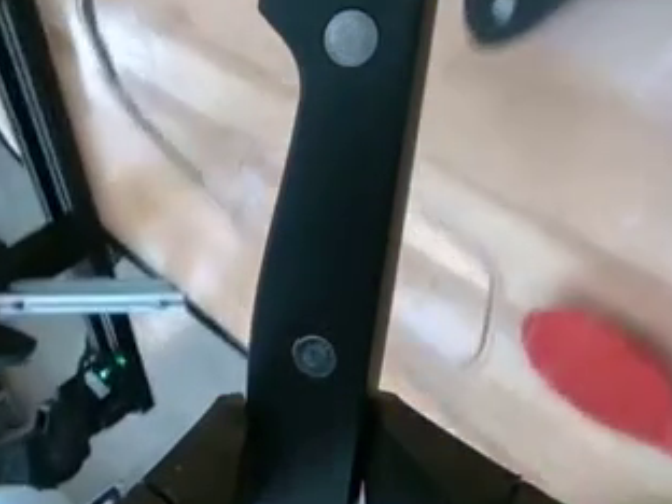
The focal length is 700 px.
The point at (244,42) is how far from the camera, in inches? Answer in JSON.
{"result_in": 12.2}

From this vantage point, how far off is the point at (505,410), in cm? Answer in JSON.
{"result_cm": 32.0}

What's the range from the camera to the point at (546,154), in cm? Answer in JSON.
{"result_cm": 23.6}

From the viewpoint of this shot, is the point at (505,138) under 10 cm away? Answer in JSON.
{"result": false}

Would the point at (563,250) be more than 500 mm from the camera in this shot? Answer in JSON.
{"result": false}

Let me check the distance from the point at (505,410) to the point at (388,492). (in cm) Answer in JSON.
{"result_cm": 24.8}

